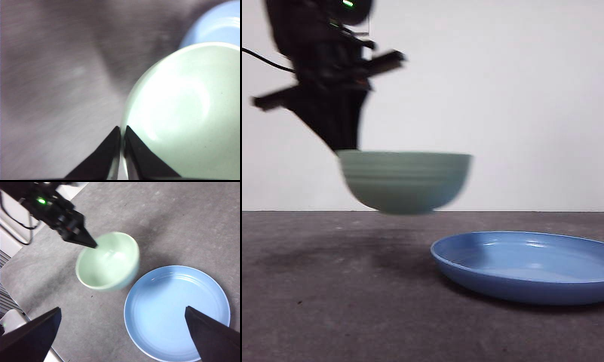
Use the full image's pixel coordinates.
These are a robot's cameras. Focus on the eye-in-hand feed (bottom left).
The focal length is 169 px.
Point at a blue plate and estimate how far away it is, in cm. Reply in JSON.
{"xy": [176, 311], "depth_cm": 34.8}
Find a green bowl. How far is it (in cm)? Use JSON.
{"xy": [108, 262], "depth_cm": 41.3}
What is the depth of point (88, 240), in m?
0.36
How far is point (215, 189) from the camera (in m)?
0.51
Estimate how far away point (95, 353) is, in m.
0.36
